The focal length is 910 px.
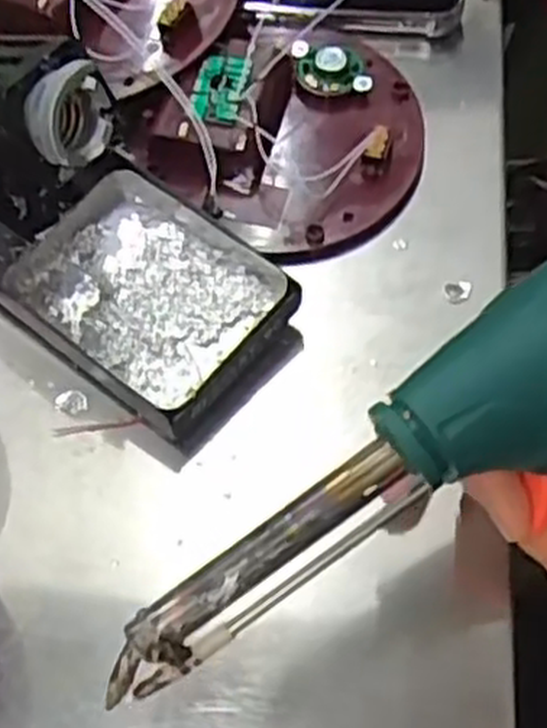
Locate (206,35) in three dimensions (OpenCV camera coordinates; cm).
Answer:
(-2.9, -13.8, 39.9)

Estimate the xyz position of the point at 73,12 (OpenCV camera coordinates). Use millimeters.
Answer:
(-87, -151, 407)

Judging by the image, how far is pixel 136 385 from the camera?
34.3 cm

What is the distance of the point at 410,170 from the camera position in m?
0.39

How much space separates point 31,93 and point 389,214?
0.539 feet

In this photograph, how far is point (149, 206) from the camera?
1.241 feet

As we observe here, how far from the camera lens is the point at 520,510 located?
0.899ft

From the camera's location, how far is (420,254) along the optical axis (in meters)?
0.38

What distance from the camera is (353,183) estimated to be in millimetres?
391

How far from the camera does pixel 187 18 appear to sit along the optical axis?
40.2 cm

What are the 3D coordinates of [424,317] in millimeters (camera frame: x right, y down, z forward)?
(60, -18, 368)

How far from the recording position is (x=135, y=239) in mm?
369

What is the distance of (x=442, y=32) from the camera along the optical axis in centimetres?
43.3
